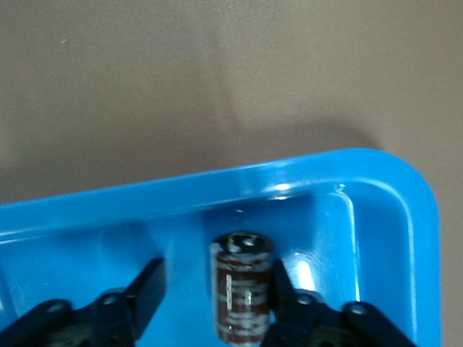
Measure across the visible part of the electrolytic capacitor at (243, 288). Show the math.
True span ≈ 2.6 cm
Opposite edges: (212, 288), (269, 288)
Span in the image = 269 - 212 = 57 px
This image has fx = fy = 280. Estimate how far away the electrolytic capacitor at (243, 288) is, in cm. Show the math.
Distance from the camera = focal length · true span / span in the image = 280 · 2.6 / 57 = 12.8 cm
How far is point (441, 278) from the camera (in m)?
0.153
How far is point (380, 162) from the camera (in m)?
0.108
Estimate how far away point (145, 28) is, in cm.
12.8
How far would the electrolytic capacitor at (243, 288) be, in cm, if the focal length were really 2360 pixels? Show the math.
Distance from the camera = focal length · true span / span in the image = 2360 · 2.6 / 57 = 107.6 cm
